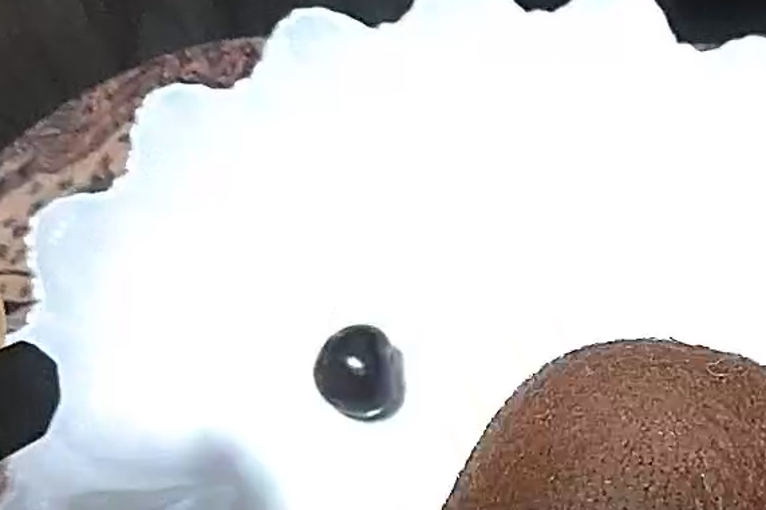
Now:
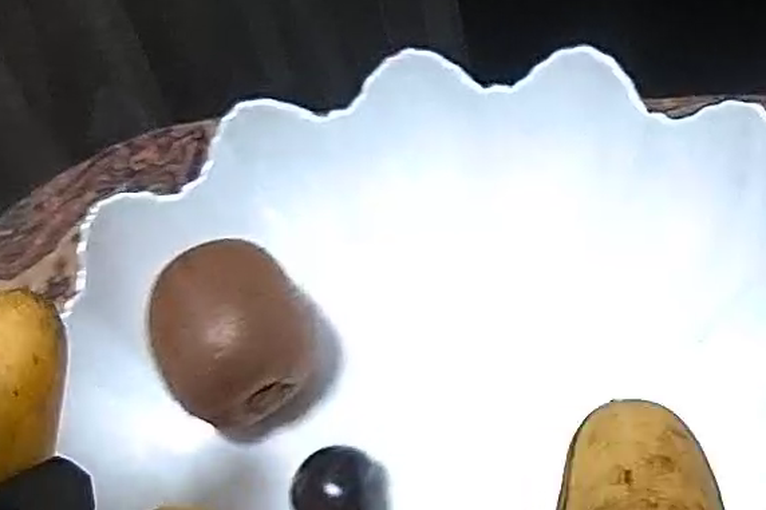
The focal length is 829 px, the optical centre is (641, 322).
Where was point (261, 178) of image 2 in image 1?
[307, 81]
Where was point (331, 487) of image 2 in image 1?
[353, 361]
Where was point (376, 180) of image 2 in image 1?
[420, 90]
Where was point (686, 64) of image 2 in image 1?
[720, 23]
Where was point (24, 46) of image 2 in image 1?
out of view
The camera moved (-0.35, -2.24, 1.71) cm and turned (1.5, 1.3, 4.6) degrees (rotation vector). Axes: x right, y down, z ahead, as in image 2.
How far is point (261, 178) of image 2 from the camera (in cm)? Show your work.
Same point in image 1: (307, 81)
Lens distortion: too large to triangulate
Estimated depth: about 26.7 cm
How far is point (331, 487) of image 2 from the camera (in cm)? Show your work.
Same point in image 1: (353, 361)
Lens distortion: too large to triangulate
Estimated depth: about 22.3 cm
